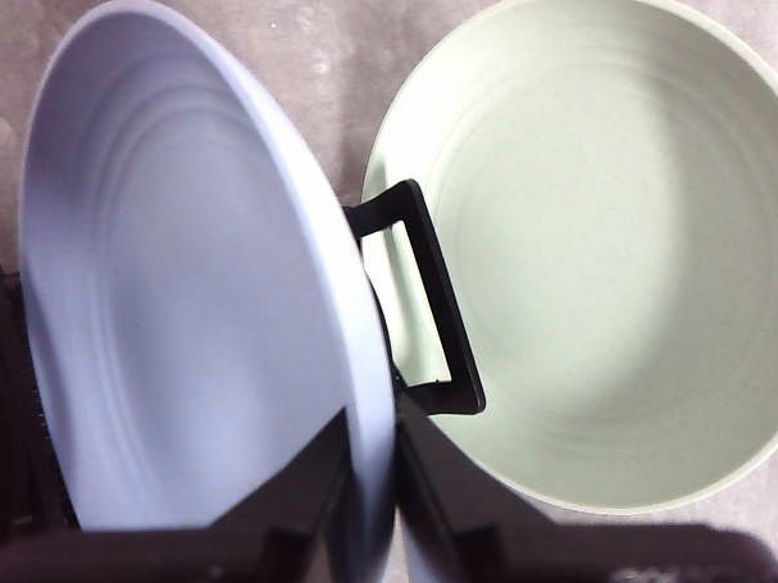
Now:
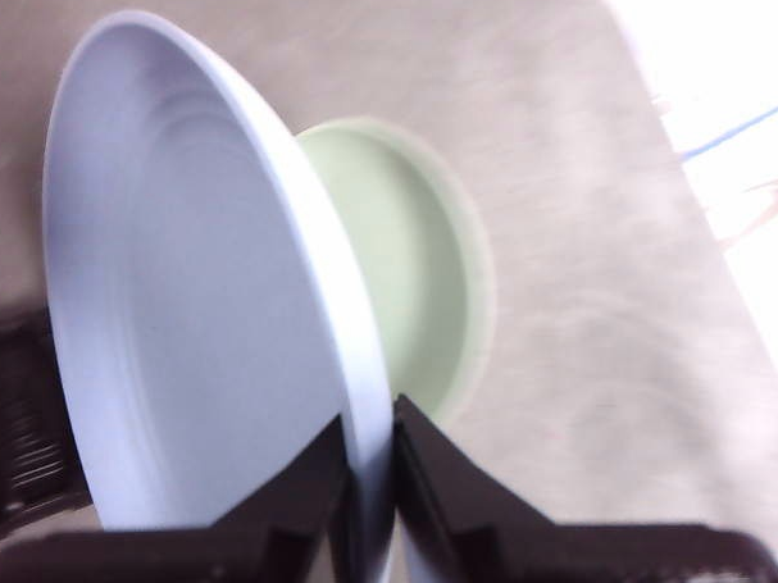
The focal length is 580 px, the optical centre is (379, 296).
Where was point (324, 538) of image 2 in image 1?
on the gripper
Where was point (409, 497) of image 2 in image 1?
on the gripper
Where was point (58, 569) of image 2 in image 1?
on the gripper
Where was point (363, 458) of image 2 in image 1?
moved
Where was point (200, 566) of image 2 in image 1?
on the gripper
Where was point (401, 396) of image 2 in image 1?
on the gripper
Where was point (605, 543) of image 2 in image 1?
on the gripper
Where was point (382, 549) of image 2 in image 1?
on the gripper
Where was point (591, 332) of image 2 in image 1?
out of view
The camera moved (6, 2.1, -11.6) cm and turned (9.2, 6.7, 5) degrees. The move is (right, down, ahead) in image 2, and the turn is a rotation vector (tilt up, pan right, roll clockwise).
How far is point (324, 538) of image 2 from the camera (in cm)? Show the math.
Same point in image 1: it moves with the camera, so can't triangulate
Depth ≈ 8.3 cm
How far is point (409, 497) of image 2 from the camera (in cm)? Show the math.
Same point in image 1: it moves with the camera, so can't triangulate
Depth ≈ 10.7 cm
